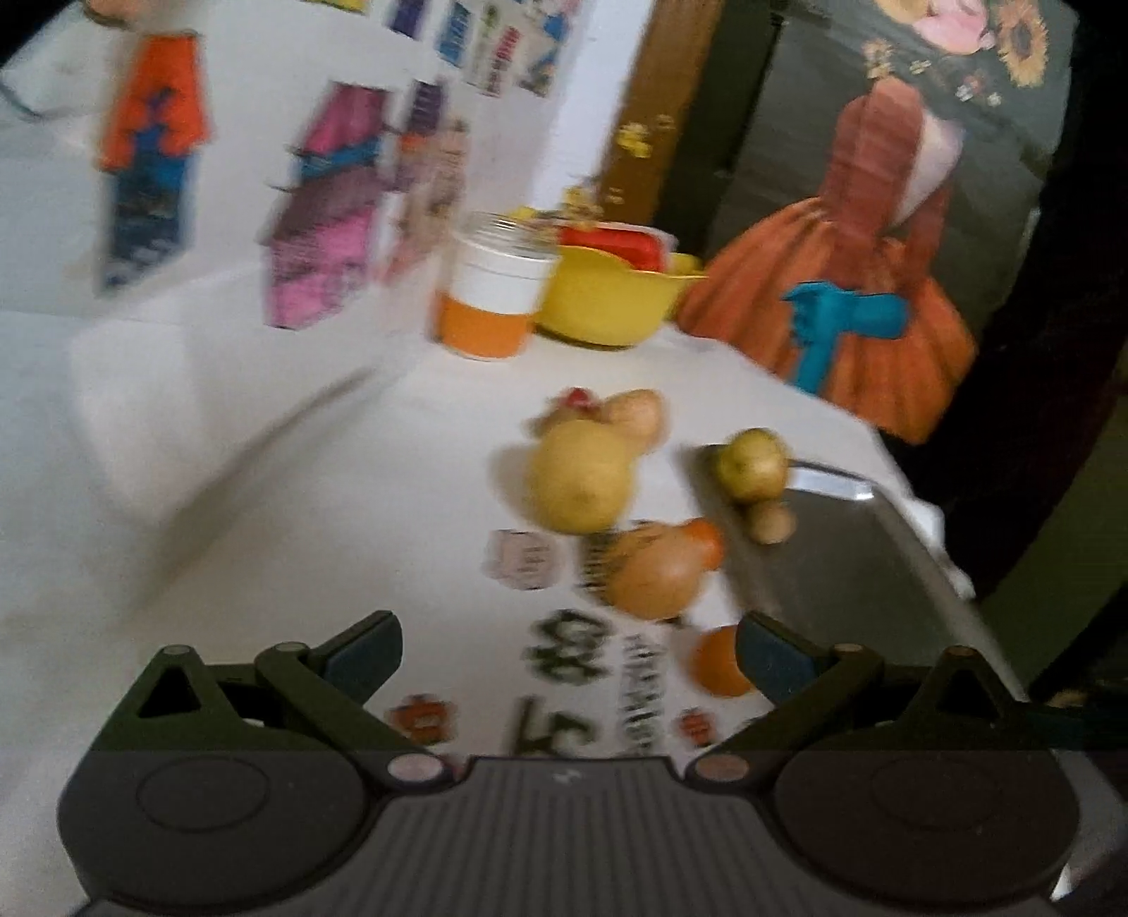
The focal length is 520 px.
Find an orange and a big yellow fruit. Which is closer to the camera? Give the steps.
Orange: pixel (714, 666), depth ≈ 20.5 cm
Big yellow fruit: pixel (581, 469), depth ≈ 24.1 cm
Comparison: 20.5 < 24.1
Closer: orange
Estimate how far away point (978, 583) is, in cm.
78.3
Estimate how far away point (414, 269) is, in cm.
30.2
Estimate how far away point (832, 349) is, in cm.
84.2
